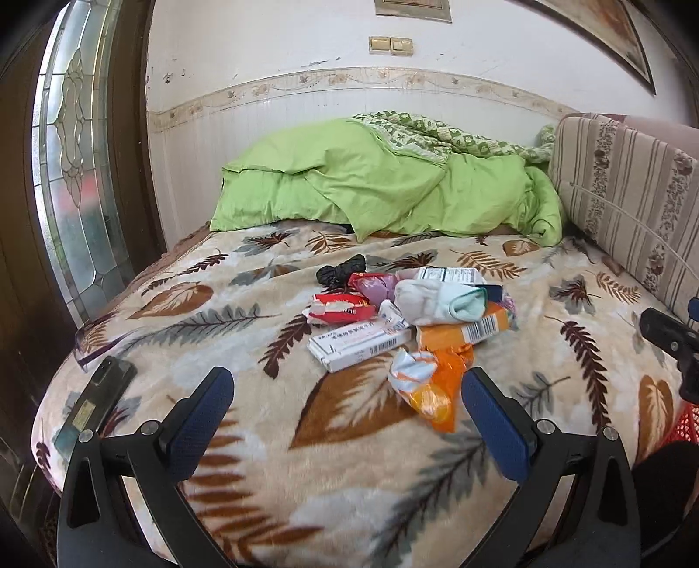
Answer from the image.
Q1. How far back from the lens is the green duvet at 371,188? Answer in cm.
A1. 63 cm

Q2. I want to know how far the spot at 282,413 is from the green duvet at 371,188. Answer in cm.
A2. 56 cm

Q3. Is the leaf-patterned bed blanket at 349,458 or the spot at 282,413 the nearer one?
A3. the leaf-patterned bed blanket at 349,458

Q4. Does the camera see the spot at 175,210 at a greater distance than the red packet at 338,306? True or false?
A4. true

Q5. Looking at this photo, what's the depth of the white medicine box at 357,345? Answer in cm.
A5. 28 cm

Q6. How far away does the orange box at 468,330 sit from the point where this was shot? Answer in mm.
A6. 261 mm

